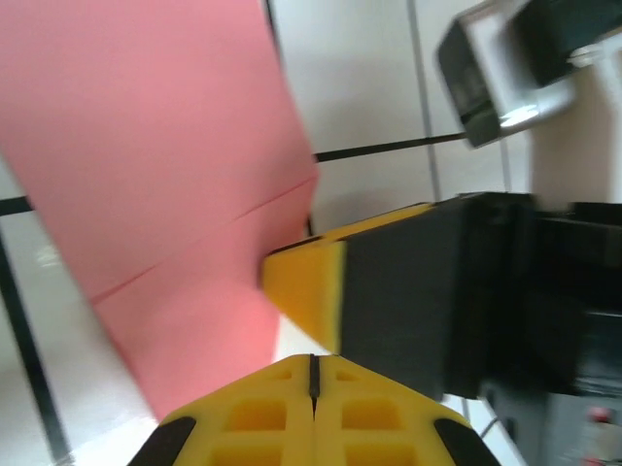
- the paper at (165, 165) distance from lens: 4.7 inches
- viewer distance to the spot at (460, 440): 2.3 inches
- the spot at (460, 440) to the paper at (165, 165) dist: 4.2 inches
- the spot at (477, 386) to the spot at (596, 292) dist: 1.8 inches
